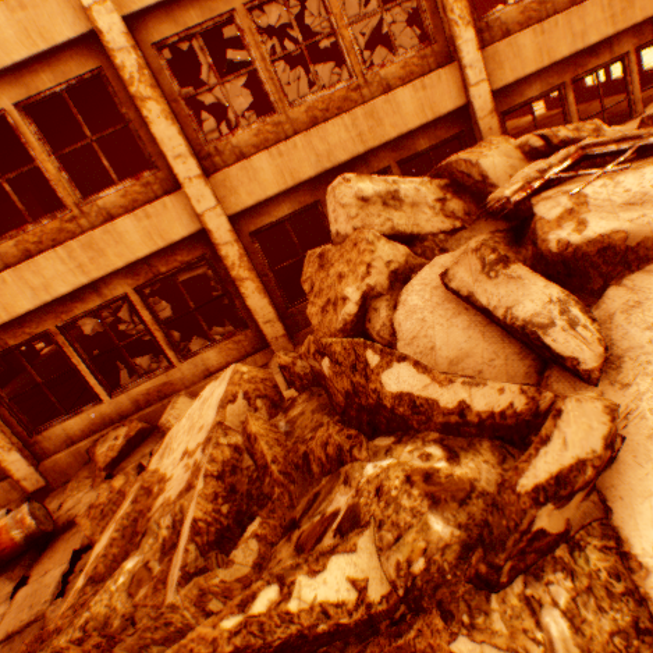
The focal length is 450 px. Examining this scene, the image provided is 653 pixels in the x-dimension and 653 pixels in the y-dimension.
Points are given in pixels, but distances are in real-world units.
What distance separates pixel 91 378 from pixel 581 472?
25.5 ft

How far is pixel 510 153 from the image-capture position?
21.7 feet

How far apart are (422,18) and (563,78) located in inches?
112

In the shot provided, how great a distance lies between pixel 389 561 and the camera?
2.87 m

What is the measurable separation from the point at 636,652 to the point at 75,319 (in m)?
8.17

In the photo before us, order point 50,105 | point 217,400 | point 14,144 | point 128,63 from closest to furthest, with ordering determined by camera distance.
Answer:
1. point 217,400
2. point 128,63
3. point 50,105
4. point 14,144

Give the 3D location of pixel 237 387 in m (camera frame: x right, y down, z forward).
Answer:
(-1.01, 0.70, 5.15)

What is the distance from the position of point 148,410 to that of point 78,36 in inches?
230

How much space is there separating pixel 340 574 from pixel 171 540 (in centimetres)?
220

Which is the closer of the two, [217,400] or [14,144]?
[217,400]

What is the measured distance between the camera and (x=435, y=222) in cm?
643

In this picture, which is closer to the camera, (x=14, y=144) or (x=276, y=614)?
(x=276, y=614)

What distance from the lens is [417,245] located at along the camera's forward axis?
6.35m

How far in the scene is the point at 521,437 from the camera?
11.1 feet

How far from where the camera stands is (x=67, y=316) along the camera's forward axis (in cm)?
760

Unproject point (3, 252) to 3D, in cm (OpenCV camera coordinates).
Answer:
(-498, -114, 715)

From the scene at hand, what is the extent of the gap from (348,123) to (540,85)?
369 centimetres

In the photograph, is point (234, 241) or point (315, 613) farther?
point (234, 241)

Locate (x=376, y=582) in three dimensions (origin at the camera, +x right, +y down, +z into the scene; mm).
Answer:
(322, 1621, 2793)

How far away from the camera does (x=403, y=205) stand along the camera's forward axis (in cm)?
636

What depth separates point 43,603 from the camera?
17.3 ft

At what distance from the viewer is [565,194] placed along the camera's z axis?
4604mm

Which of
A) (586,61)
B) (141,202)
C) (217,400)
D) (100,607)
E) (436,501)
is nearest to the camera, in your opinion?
(436,501)
